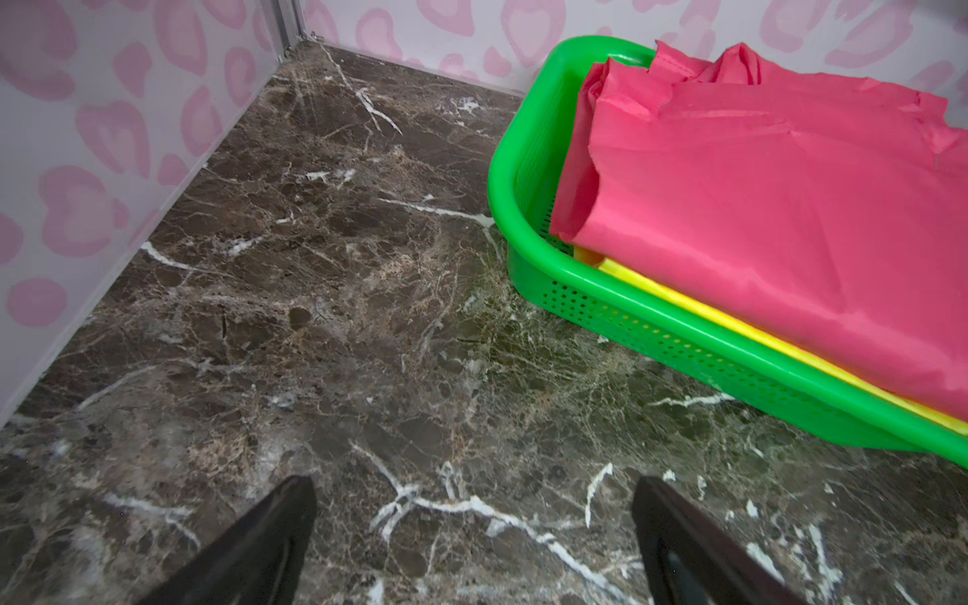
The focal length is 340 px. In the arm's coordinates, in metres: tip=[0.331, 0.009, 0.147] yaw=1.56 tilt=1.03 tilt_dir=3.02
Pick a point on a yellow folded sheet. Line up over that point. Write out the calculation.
Yellow folded sheet: pixel (728, 323)
Spot straight below the gripper: (433, 509)
Gap right in the picture ≈ 0.149 m
Gap up in the picture ≈ 0.082 m
Picture right, in the arm's axes = (cos(yaw), sin(yaw)) = (cos(1.56), sin(1.56)) = (0.011, 1.000)
Picture up, in the arm's axes = (-sin(yaw), cos(yaw)) = (-1.000, 0.011)
Move = gap right * picture right + gap up * picture up = 0.149 * (0.011, 1.000) + 0.082 * (-1.000, 0.011) = (-0.080, 0.150) m
Target = tip + move = (0.331, 0.009) + (-0.080, 0.150) = (0.251, 0.159) m
Length of the move = sqrt((-0.080)^2 + 0.150^2) = 0.170 m
Already lined up (within 0.02 m)? 0.170 >= 0.02, so no
